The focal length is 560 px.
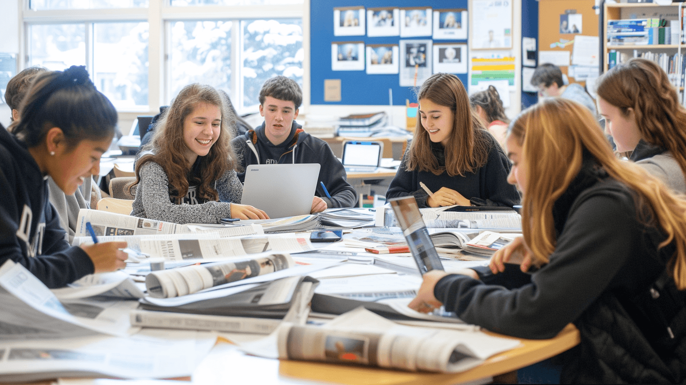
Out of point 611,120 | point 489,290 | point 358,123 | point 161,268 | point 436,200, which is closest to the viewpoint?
point 489,290

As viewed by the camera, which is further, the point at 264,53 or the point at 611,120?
the point at 264,53

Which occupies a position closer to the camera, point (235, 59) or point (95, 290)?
point (95, 290)

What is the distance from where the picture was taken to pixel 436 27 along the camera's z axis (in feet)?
18.0

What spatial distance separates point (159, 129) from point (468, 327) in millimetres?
1546

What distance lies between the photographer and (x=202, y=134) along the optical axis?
200cm

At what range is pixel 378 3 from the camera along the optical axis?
557 cm

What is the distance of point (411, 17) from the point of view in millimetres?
5523

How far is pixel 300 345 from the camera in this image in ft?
2.47

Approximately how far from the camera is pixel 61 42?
6.34 metres

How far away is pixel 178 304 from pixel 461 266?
62 cm

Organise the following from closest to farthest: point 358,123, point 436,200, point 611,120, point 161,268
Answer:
point 161,268, point 611,120, point 436,200, point 358,123

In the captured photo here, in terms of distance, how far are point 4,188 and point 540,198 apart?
0.88m

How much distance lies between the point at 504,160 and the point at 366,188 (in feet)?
6.27

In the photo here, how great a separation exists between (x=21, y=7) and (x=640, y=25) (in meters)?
6.32

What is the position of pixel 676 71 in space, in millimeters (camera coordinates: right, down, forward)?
(2966, -1075, 5027)

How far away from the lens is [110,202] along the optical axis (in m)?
2.04

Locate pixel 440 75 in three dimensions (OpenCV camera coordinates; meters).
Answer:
(0.39, -0.46, 2.25)

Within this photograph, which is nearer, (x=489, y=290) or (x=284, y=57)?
(x=489, y=290)

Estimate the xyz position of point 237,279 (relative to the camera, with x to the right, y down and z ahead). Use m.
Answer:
(-0.20, 0.16, 1.07)

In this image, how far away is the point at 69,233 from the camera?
1.73 m

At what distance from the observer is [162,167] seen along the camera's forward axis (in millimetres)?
1952

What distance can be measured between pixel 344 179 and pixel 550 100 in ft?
5.63
